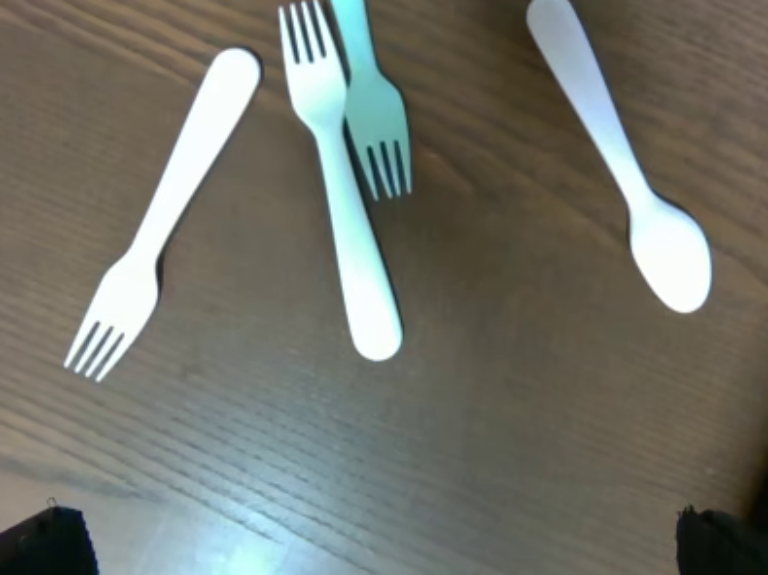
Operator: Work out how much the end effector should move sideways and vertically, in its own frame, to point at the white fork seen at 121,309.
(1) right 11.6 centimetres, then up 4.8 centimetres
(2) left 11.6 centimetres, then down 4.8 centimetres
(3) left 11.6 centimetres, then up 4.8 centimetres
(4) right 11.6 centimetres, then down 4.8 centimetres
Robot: 2
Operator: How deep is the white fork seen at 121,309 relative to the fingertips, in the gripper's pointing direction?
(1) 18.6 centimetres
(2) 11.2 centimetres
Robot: 1
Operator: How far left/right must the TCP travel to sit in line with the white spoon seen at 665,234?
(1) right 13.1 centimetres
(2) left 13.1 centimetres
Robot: 1
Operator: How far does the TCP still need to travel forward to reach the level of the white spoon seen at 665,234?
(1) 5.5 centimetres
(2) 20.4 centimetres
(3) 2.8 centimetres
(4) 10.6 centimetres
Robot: 2
